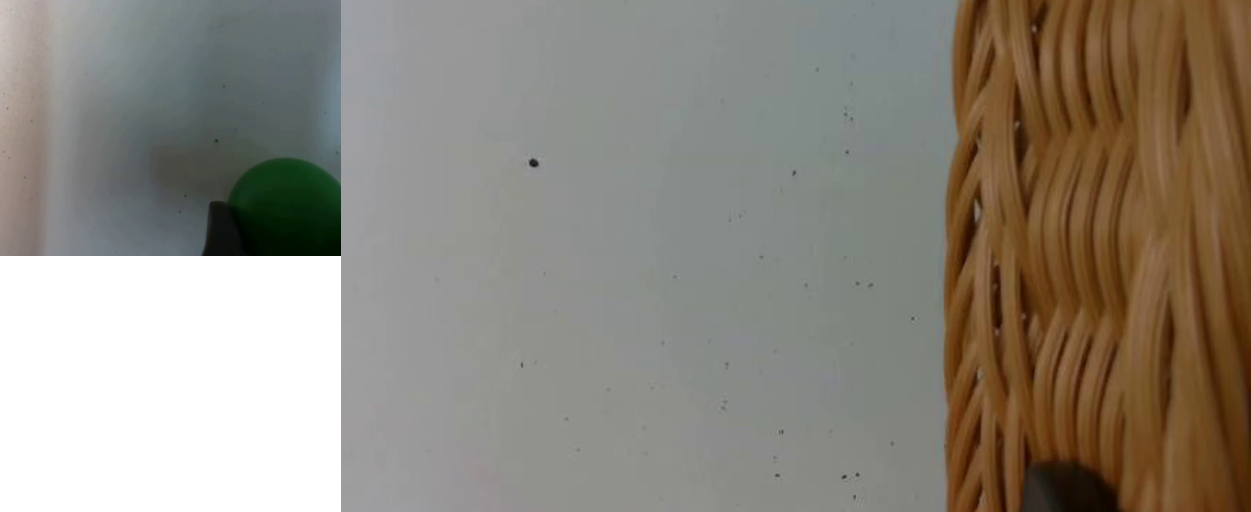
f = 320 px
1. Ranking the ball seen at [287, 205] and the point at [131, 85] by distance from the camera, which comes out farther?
The point at [131, 85].
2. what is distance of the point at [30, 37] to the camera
15.3 centimeters.
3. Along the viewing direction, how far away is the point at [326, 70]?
13.4 centimeters.
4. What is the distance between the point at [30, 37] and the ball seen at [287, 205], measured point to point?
13.3 centimeters.
